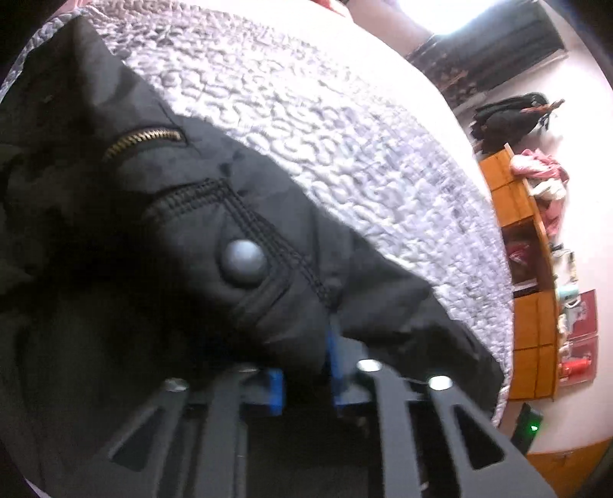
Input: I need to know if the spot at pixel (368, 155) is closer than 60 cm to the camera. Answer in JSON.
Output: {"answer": true}
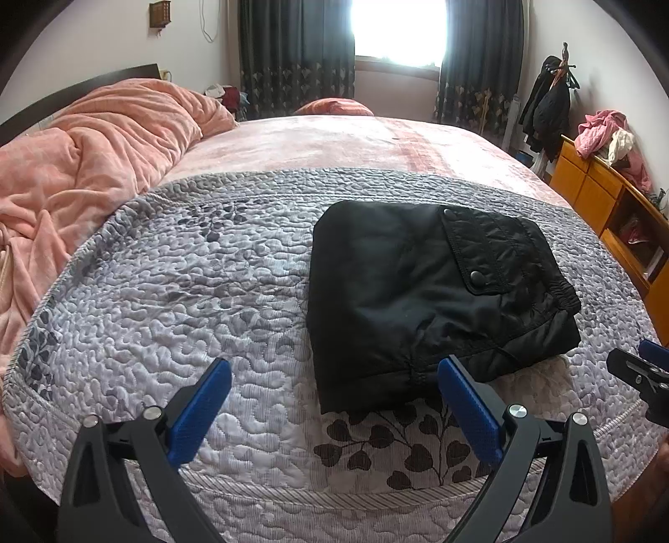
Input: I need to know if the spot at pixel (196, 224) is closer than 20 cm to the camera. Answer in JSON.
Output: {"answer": false}
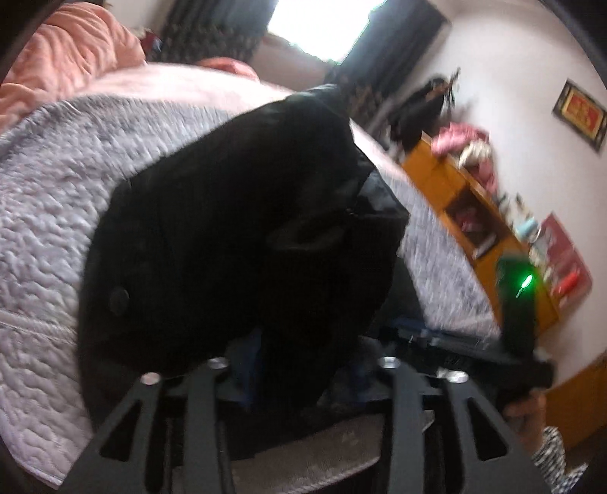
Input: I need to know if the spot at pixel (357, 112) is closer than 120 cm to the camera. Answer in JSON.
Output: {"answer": false}
